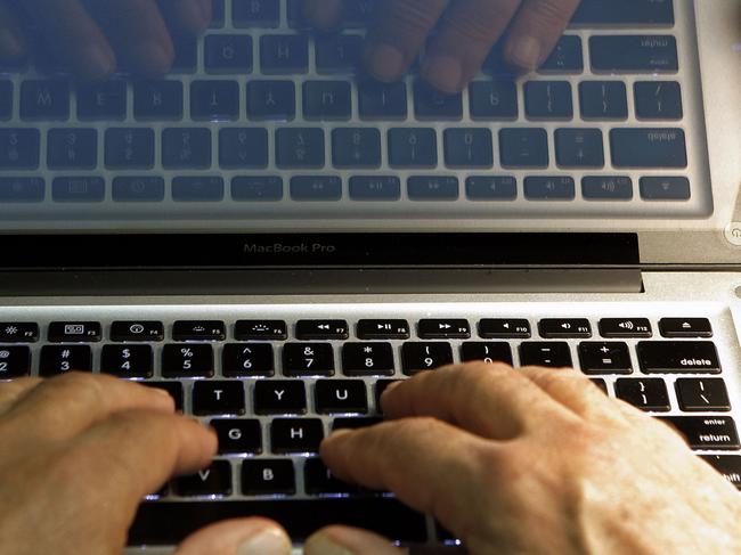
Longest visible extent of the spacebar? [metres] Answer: 0.090 meters
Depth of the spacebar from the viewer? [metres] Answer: 0.383 meters
